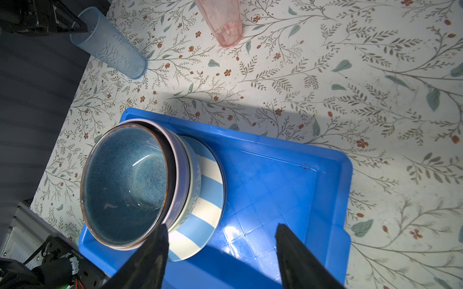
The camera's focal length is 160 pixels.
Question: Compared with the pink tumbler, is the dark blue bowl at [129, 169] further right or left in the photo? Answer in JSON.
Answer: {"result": "left"}

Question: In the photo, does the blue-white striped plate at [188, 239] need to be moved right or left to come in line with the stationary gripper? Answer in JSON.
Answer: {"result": "right"}

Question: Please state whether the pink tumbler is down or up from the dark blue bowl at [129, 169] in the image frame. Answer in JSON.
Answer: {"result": "up"}

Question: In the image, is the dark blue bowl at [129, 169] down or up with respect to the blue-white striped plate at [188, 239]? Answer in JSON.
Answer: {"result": "up"}

